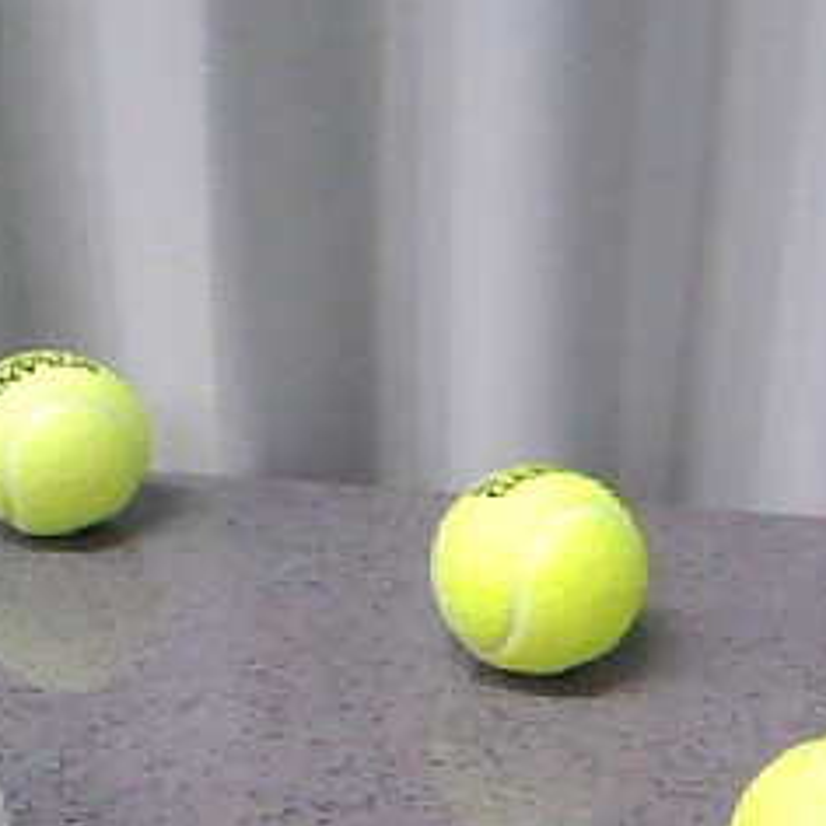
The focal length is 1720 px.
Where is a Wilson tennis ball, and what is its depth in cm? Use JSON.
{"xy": [50, 428], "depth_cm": 60.2}
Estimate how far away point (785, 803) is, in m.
0.39
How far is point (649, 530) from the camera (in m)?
0.68
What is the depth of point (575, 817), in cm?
48.1
